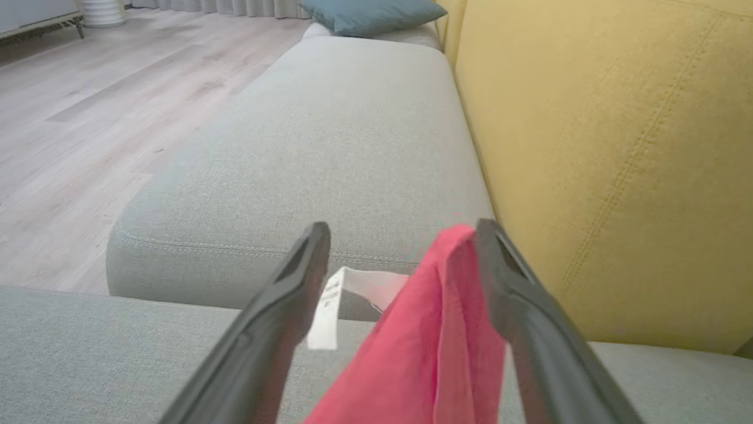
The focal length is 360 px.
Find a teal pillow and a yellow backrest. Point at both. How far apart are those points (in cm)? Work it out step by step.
Teal pillow: pixel (362, 10), depth ≈ 135.4 cm
Yellow backrest: pixel (663, 75), depth ≈ 30.2 cm
Difference in the image plane ≈ 71.1 cm
Depth difference = 135.4 − 30.2 = 105.2 cm
Total distance = √(difference in the image plane² + depth difference²) = √(71.1² + 105.2²) = 127.0 cm
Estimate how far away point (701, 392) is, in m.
0.319
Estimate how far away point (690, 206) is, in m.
0.326
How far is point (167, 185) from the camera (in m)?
0.524
